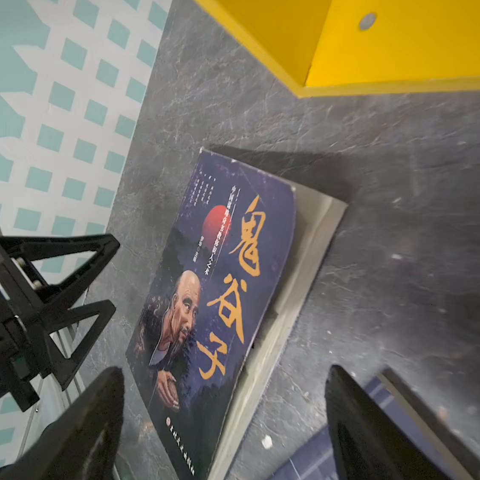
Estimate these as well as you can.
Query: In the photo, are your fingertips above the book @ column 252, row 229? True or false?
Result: false
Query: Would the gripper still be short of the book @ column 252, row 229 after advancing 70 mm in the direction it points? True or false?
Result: true
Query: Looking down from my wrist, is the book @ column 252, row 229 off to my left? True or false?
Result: false
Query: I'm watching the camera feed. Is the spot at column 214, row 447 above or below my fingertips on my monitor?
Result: below
